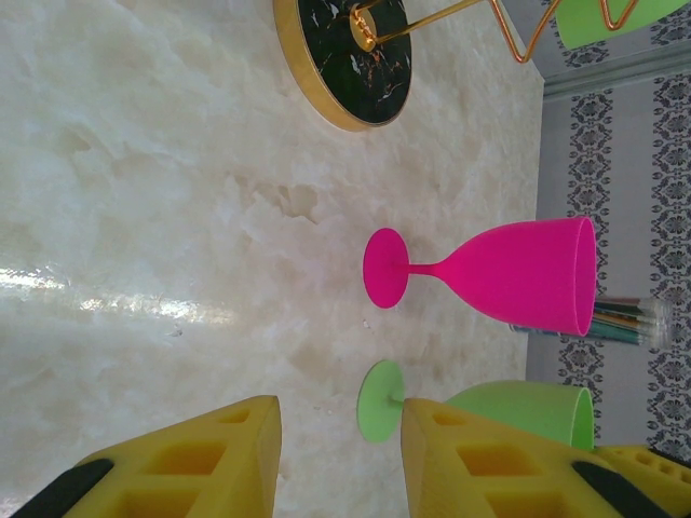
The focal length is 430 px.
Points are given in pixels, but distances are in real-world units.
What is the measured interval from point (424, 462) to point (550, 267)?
0.779 feet

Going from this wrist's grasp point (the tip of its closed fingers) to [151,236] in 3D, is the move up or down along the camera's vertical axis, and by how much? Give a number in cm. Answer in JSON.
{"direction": "up", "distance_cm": 4.8}

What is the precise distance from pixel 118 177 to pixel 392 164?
0.848 feet

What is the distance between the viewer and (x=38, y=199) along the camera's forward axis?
0.616 feet

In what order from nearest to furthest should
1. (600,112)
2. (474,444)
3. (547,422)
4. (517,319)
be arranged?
(474,444) → (547,422) → (517,319) → (600,112)

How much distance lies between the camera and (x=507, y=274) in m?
0.29

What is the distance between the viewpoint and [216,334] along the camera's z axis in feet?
0.85

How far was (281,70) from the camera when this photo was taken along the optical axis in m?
0.30

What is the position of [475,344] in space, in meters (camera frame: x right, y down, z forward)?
(0.183, 0.110, 0.565)

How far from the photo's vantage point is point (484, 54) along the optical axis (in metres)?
0.58

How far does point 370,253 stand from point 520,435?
0.31m

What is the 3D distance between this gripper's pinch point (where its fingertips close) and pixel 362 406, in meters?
0.29

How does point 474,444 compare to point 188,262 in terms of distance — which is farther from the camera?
point 188,262

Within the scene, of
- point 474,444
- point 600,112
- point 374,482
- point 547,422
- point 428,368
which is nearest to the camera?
point 474,444

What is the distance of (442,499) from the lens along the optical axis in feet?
0.20

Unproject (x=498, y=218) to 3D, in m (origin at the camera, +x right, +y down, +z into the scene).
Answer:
(0.236, -0.065, 0.624)

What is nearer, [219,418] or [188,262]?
[219,418]

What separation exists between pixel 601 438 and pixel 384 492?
50.7cm

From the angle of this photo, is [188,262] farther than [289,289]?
No

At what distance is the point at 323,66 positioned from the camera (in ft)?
0.99

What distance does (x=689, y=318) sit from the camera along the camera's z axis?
663 mm

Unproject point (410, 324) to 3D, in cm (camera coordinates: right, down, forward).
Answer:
(7.4, 6.3, 43.4)

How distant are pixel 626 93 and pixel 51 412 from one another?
3.186ft

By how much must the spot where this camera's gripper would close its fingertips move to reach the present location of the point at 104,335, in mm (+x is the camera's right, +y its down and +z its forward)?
(-117, 2, 115)

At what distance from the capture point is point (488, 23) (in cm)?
59.6

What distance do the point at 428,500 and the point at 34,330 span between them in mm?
191

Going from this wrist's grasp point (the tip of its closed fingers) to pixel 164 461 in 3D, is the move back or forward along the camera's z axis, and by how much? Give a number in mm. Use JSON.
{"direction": "back", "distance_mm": 24}
